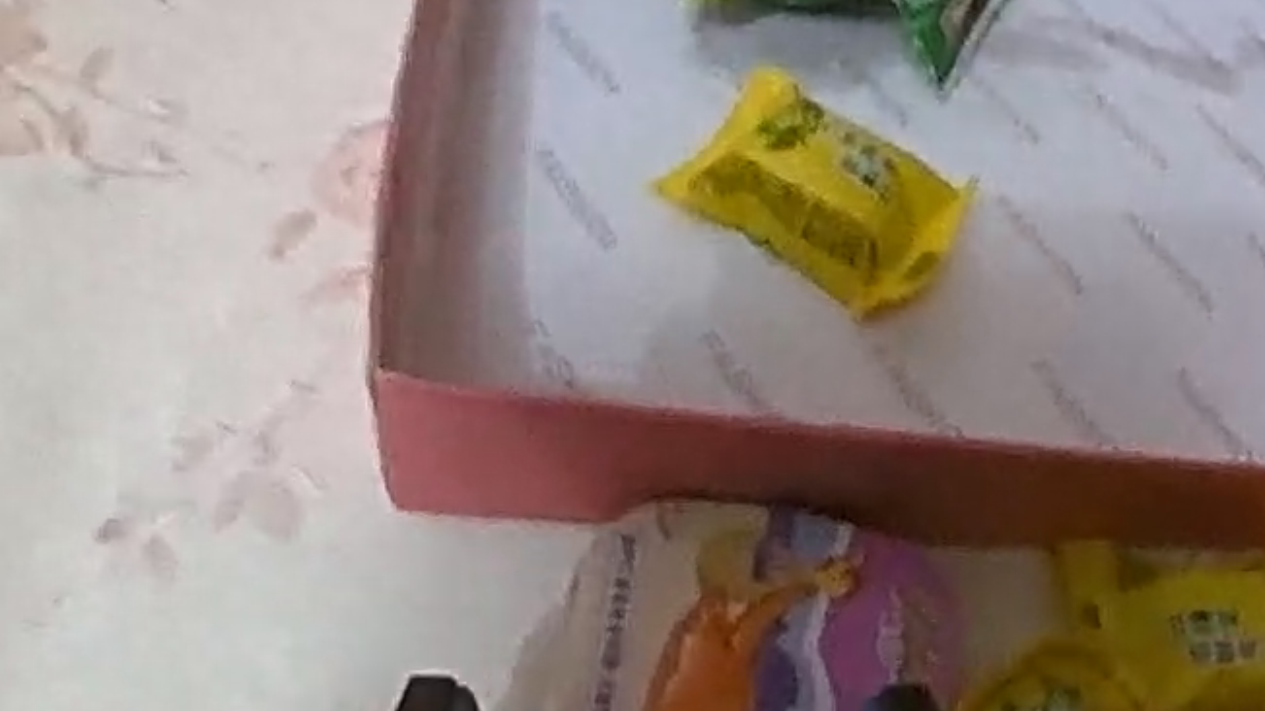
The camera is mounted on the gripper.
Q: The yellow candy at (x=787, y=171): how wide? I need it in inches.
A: 0.9 in
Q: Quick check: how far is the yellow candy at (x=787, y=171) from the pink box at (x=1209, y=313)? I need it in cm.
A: 8.4 cm
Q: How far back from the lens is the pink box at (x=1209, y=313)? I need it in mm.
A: 197 mm
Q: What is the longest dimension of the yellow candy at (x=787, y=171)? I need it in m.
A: 0.041 m
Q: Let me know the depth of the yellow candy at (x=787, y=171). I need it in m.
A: 0.177 m
